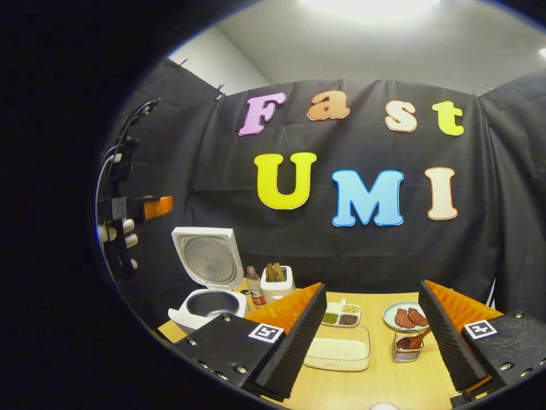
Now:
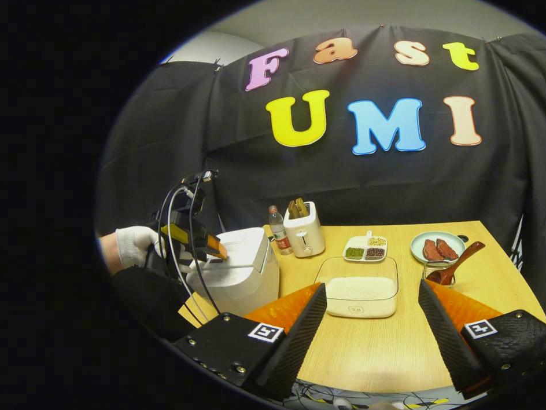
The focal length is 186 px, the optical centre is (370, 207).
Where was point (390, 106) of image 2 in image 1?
[373, 178]
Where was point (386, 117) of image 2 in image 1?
[368, 189]
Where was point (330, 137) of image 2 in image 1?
[313, 203]
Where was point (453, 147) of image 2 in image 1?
[429, 222]
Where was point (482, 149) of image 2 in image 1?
[458, 220]
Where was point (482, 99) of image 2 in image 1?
[462, 168]
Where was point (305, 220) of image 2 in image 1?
[281, 285]
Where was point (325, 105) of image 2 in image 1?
[311, 169]
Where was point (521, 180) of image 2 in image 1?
[494, 248]
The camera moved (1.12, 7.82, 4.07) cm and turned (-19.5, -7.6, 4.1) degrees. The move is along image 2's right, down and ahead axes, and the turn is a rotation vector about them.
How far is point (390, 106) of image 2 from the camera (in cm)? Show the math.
In image 1: (373, 178)
Lens distortion: too large to triangulate
Estimated depth: about 72.9 cm
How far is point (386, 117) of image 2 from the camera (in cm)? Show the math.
In image 1: (368, 189)
Lens distortion: too large to triangulate
Estimated depth: about 75.0 cm
